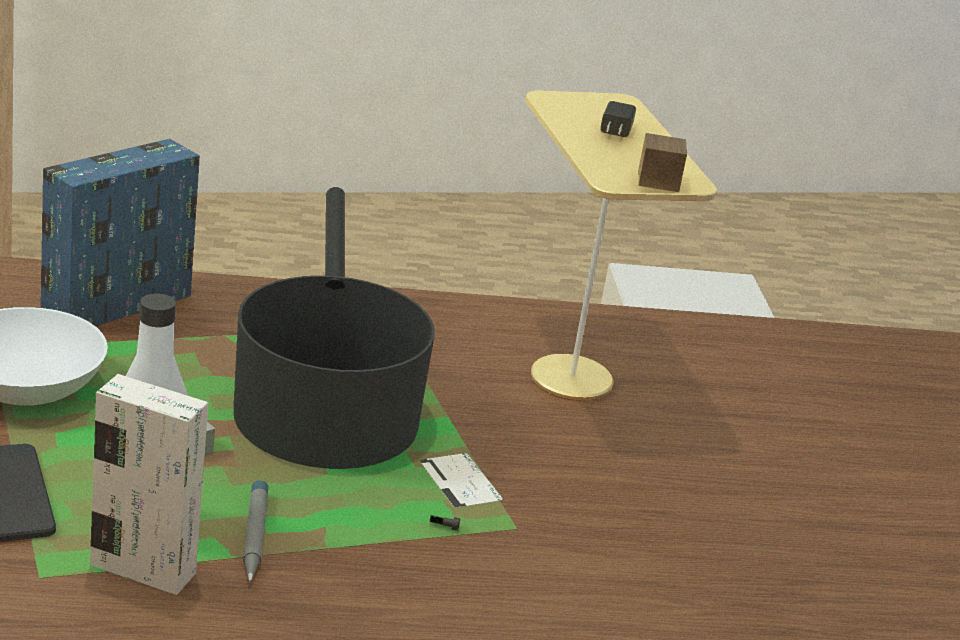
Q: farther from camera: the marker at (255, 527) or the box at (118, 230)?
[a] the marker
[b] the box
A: b
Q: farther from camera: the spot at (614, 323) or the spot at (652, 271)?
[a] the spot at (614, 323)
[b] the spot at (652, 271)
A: b
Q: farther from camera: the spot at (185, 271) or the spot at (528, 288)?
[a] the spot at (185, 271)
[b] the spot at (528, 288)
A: b
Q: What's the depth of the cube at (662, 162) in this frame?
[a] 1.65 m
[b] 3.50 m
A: a
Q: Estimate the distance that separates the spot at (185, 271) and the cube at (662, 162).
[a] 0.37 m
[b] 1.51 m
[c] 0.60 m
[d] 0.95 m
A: c
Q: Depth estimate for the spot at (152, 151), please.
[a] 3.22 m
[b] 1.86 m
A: b
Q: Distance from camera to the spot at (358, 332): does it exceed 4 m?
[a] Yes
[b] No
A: b
